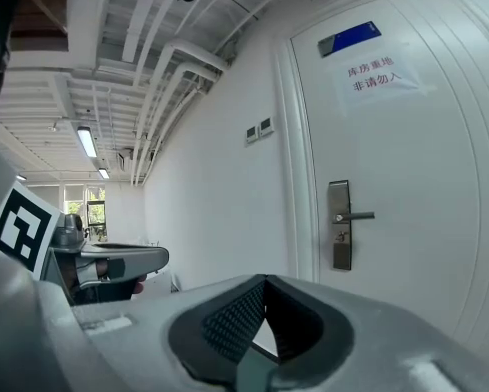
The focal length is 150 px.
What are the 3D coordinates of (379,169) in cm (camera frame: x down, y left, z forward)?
(-8.6, -42.0, 36.1)

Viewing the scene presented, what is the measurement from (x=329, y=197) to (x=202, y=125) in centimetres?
123.8

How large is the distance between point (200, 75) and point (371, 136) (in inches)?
52.96

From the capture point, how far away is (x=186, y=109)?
1673 mm

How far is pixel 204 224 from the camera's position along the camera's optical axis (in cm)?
123.2

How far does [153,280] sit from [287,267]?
168.6 cm

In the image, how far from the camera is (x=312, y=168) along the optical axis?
0.547m

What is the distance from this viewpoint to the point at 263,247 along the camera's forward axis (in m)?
0.737

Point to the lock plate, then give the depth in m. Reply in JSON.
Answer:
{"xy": [340, 225], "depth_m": 0.456}

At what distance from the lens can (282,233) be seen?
64.8 centimetres

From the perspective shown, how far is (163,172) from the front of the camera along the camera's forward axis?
94.83 inches

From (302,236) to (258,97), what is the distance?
2.507 ft

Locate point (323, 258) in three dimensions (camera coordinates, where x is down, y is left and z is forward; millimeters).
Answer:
(244, -299, 507)

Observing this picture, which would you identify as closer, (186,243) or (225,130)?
(225,130)

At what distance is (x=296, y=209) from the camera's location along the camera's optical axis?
584 mm

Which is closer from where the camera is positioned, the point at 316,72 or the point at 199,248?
the point at 316,72

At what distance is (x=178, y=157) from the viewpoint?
176.9 cm

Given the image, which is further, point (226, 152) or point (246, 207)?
point (226, 152)
